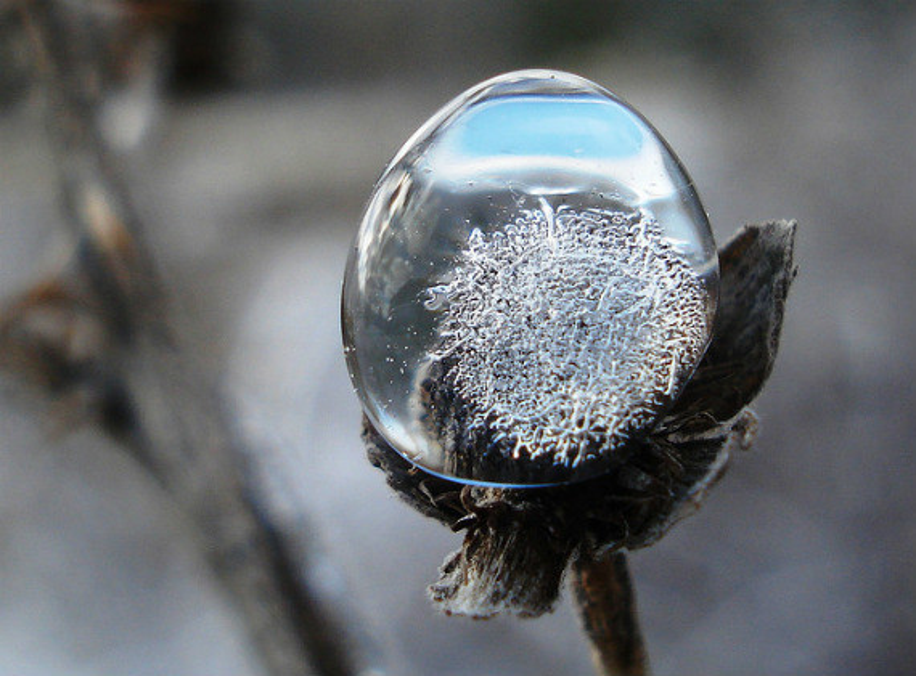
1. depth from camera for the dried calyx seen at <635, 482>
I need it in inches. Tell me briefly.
The z-distance from the camera to the dried calyx seen at <635, 482> is 2 inches.
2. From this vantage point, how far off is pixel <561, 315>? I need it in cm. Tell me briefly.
Relative to the camera, pixel <561, 315> sits at a depth of 5 centimeters.
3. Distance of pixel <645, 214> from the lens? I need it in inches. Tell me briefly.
The distance from the camera to pixel <645, 214> is 2 inches.
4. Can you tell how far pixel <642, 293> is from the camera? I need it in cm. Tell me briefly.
Pixel <642, 293> lies at roughly 5 centimeters from the camera.
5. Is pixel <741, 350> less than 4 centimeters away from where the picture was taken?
no
